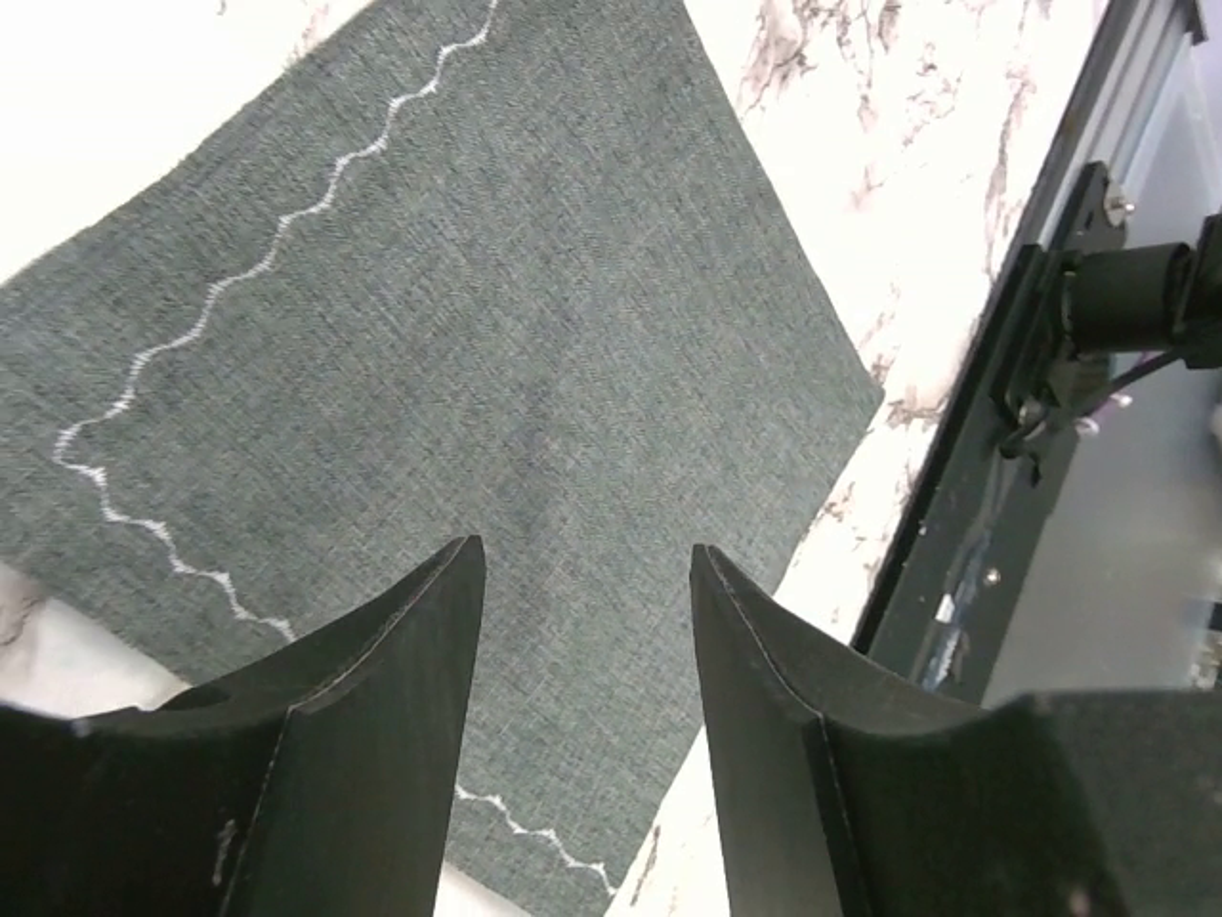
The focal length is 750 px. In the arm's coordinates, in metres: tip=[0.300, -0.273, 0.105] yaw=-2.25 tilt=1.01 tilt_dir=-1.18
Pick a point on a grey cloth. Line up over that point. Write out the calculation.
Grey cloth: pixel (548, 335)
Spot straight below the gripper: (416, 524)
Error right in the image ≈ 0.045 m
Error up in the image ≈ 0.058 m
Image right, in the arm's axes = (cos(yaw), sin(yaw)) = (cos(-2.25), sin(-2.25)) = (-0.628, -0.778)
Image up, in the arm's axes = (-sin(yaw), cos(yaw)) = (0.778, -0.628)
Move = error right × image right + error up × image up = 0.045 × (-0.628, -0.778) + 0.058 × (0.778, -0.628) = (0.017, -0.071) m
Goal = tip + move = (0.300, -0.273) + (0.017, -0.071) = (0.317, -0.344) m
Distance to move = √(0.017² + (-0.071)²) = 0.073 m
Lined up before the move (within 0.02 m)? 0.073 ≥ 0.02, so no
